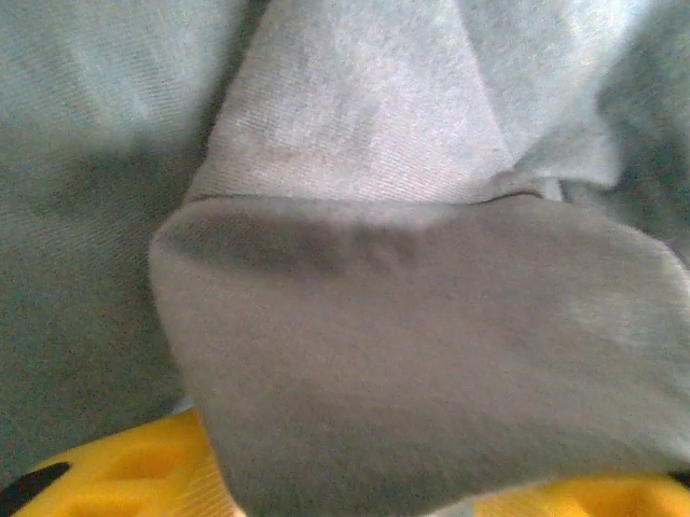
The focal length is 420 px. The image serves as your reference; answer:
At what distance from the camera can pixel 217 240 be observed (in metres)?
0.080

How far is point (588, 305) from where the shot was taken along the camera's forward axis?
0.268 ft

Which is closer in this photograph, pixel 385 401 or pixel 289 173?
pixel 385 401

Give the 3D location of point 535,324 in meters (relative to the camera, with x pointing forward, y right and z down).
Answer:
(0.077, 0.035, 0.012)

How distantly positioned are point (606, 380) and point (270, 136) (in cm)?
7.5

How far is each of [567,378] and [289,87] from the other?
0.073m

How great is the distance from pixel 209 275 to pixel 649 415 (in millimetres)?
74

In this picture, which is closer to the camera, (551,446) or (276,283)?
(551,446)

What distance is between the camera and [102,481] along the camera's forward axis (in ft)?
0.198

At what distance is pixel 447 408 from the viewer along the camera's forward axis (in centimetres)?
6.0

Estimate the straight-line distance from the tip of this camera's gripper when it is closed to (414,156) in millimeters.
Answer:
59

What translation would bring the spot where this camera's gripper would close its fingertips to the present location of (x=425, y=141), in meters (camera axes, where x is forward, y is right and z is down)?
(0.001, 0.016, -0.061)

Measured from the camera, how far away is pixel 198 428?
0.244ft

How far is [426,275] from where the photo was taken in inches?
3.36

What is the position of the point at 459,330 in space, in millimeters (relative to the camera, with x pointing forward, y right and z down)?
(74, 20, 13)

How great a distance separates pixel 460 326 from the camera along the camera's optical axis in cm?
7.5

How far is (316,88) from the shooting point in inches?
3.29

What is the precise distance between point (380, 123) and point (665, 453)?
7.4 cm

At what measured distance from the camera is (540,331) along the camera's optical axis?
0.076 meters

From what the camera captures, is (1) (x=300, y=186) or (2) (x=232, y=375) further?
(1) (x=300, y=186)

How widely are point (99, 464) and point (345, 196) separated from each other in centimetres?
6.5

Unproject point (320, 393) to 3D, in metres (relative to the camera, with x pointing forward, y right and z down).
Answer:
(0.061, -0.004, 0.020)

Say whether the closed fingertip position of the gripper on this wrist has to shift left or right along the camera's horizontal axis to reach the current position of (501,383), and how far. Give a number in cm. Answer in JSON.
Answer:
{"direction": "right", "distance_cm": 2.2}

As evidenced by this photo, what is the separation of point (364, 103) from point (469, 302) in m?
0.045
